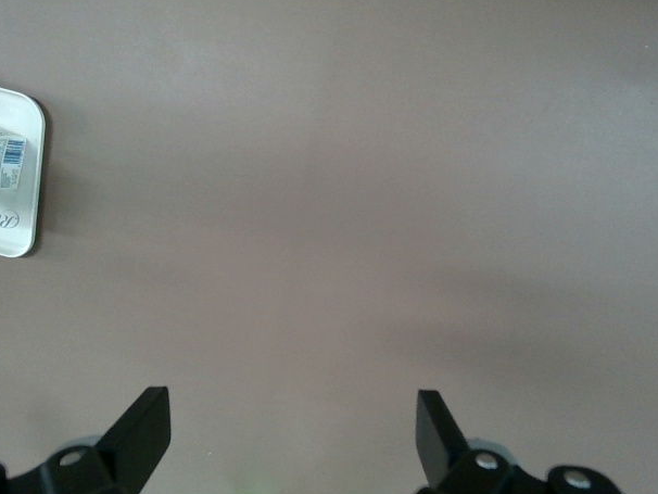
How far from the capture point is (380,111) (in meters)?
0.512

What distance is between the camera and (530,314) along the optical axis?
0.556m

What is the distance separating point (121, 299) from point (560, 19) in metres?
0.661

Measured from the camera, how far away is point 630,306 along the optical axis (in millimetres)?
546

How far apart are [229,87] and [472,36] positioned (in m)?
0.296

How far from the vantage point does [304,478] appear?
0.637 meters

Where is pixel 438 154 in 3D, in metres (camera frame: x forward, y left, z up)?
(0.519, -0.135, 0.114)

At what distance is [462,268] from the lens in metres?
0.549

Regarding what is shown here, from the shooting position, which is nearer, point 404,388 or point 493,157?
point 493,157

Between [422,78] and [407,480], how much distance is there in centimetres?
56.5

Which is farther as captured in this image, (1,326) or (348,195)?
(1,326)

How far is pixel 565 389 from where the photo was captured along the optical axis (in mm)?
577

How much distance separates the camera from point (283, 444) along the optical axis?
626 millimetres

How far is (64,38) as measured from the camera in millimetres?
516

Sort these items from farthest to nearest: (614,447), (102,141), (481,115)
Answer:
(614,447)
(102,141)
(481,115)

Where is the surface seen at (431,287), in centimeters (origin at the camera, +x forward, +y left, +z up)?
(55.7, -13.6, -5.3)

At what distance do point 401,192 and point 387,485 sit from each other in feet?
1.445

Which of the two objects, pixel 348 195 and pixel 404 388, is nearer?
pixel 348 195

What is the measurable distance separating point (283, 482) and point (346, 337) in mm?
264

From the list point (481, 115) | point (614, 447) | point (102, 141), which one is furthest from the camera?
point (614, 447)

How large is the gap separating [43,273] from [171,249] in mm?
194

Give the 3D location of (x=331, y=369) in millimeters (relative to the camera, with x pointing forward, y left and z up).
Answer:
(593, -4, -173)

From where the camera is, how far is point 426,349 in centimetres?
57.7
